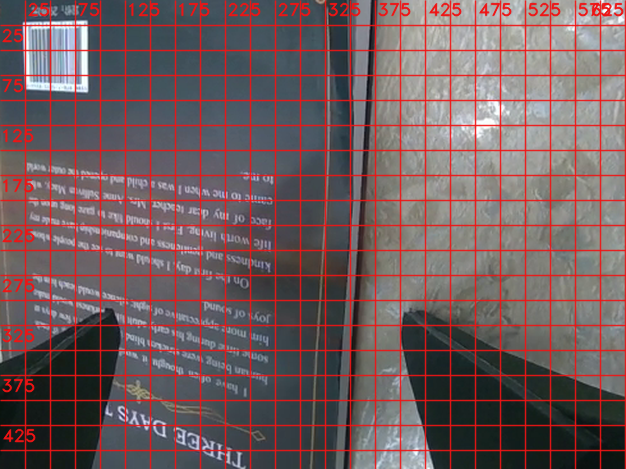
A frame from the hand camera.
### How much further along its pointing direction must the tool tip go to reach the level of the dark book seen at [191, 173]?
The dark book seen at [191, 173]: 0.044m.

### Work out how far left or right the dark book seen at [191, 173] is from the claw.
About 0.021m to the left, I think.

